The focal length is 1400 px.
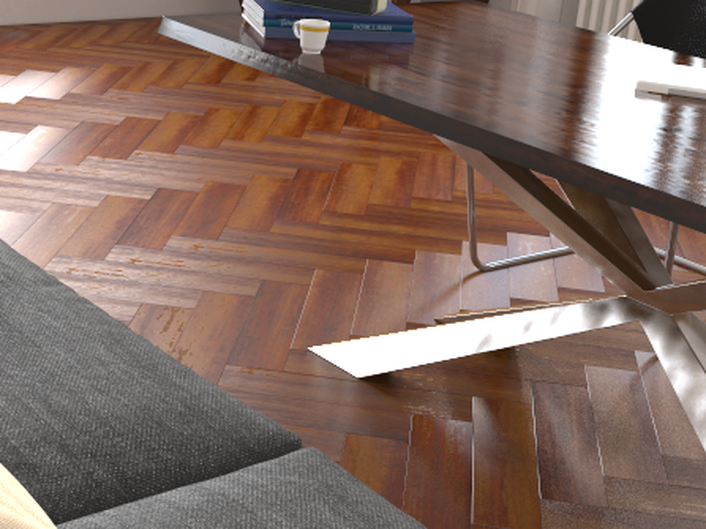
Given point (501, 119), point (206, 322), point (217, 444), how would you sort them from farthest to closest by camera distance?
1. point (206, 322)
2. point (501, 119)
3. point (217, 444)

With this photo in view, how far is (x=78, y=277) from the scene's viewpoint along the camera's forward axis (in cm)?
367

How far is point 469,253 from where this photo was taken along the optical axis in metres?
3.99

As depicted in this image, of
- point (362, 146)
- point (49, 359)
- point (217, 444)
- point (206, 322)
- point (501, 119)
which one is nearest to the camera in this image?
point (217, 444)

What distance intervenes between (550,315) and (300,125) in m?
2.56

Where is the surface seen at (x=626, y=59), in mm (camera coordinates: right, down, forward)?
(617, -465, 3221)

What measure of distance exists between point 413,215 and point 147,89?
1.73 meters

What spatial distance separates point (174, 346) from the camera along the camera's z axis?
3.32 m

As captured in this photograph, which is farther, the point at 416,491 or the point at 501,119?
the point at 416,491

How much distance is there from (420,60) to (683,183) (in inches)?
34.7

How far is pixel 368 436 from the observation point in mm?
2976

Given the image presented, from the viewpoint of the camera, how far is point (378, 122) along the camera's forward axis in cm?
555

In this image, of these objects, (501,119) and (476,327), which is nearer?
(501,119)

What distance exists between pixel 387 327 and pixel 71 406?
5.07ft

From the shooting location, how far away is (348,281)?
3838mm

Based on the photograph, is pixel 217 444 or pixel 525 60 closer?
pixel 217 444

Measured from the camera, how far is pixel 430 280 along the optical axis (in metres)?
3.92

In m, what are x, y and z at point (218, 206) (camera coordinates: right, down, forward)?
(-0.42, -0.18, 4.35)

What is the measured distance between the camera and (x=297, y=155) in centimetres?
499

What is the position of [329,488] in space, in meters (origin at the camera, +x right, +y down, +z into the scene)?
(-0.03, 0.32, 1.98)

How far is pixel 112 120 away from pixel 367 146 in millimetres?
955

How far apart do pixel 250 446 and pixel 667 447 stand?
1.28 meters

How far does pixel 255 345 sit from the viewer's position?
11.1 ft
